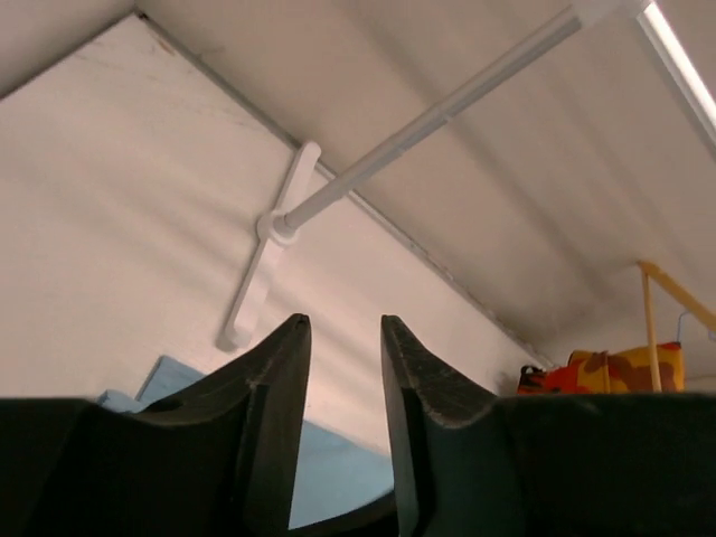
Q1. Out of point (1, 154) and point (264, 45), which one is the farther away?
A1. point (264, 45)

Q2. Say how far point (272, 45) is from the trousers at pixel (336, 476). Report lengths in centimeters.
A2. 60.0cm

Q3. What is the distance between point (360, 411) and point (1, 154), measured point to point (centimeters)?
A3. 52.7cm

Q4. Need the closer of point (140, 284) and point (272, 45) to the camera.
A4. point (140, 284)

